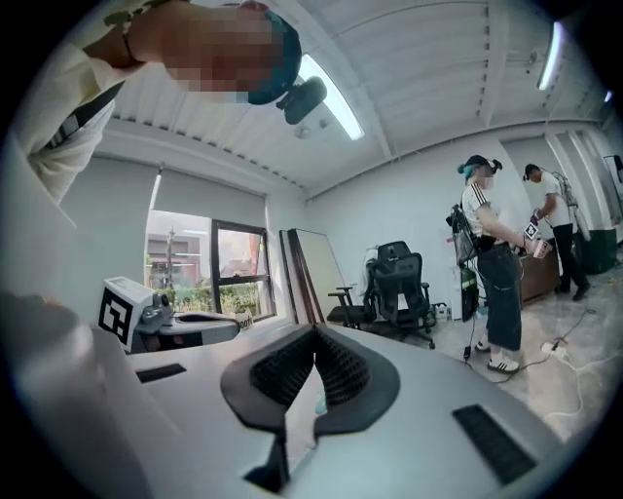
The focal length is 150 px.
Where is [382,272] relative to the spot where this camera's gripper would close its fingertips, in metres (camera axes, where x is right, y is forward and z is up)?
(0.771, 1.397, -0.209)

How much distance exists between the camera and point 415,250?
85.27 inches

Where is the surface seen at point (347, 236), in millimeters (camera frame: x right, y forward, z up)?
(714, 2948, 248)

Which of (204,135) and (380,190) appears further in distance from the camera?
(380,190)

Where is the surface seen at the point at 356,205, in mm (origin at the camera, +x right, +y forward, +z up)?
(905, 2842, 879)

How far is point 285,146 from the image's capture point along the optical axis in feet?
6.84

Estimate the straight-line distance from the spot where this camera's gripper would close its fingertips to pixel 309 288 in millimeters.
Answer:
2274

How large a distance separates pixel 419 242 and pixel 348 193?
169.2 centimetres

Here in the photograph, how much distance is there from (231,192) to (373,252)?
250.6 cm

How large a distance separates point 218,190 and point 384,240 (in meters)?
3.04

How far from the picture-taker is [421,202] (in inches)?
83.07

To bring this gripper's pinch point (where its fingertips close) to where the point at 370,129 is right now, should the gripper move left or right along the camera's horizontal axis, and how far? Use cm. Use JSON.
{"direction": "right", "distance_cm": 88.1}

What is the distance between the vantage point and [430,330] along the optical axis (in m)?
1.47

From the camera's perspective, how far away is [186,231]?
1747 millimetres

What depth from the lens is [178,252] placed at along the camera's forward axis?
1621mm

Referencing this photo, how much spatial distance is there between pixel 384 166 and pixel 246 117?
8.250 ft

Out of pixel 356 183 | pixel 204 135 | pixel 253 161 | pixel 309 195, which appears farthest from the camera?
pixel 309 195

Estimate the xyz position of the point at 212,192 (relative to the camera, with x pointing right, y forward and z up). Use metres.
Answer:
(-1.633, 2.053, 0.919)

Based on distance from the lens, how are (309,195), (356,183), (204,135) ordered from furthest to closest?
1. (309,195)
2. (356,183)
3. (204,135)

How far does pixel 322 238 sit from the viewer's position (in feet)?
10.21

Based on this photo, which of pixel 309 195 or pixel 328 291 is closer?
pixel 328 291

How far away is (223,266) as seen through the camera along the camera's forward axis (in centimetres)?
202.0

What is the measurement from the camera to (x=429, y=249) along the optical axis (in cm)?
201.9

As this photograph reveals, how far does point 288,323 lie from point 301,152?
9.523 ft

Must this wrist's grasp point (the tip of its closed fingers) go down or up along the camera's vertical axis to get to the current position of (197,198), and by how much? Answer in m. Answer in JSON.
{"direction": "up", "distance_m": 0.815}

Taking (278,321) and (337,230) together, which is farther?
(337,230)

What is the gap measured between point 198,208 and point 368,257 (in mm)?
2491
